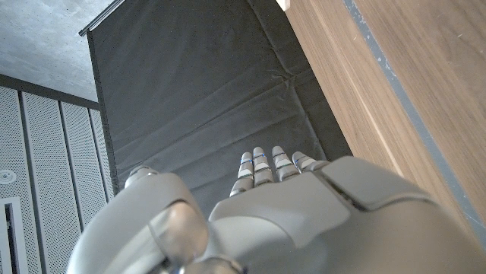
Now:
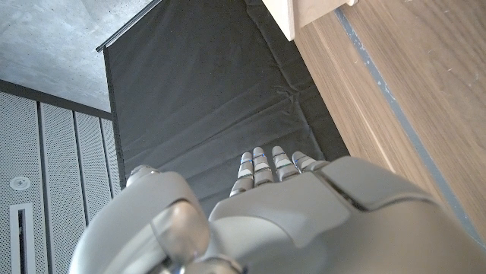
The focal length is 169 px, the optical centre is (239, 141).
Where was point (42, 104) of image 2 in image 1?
[24, 94]
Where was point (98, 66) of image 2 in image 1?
[83, 52]
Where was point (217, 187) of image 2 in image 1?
[211, 176]
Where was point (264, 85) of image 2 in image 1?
[258, 69]
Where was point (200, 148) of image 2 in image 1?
[192, 137]
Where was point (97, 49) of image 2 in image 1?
[80, 33]
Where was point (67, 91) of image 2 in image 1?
[51, 80]
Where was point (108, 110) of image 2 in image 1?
[96, 100]
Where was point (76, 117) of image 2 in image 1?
[62, 108]
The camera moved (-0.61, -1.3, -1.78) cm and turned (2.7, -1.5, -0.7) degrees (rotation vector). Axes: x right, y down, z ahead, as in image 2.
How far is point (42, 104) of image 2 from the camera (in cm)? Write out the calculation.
Same point in image 1: (24, 94)
Lens distortion: small
Without the rotation = (24, 94) rotated by (-2.7, 1.5, 0.7) degrees = (38, 101)
Shift in x = 38 − 42 = -4 px, too small to triangulate
Depth by eye ≈ 114.0 cm
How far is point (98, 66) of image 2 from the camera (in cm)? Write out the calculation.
Same point in image 1: (83, 52)
Lens distortion: small, but non-square pixels can throw off triangulation
Depth by eye ≈ 111.9 cm
